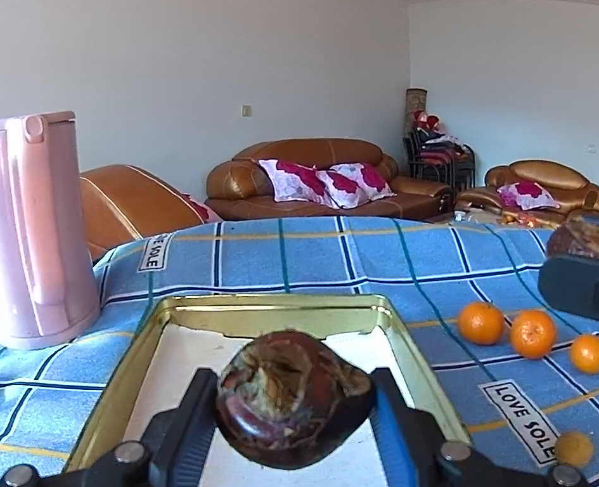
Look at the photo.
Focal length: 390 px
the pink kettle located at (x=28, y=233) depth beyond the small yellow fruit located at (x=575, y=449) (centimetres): 8.0
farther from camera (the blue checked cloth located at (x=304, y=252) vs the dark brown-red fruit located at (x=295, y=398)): blue checked cloth
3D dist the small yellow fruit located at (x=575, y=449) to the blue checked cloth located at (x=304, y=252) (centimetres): 35.7
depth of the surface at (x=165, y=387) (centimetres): 25.8
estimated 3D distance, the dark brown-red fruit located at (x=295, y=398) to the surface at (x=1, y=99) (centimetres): 249.0
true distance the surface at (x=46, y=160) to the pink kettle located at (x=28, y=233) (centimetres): 5.9
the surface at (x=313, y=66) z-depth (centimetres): 332.2
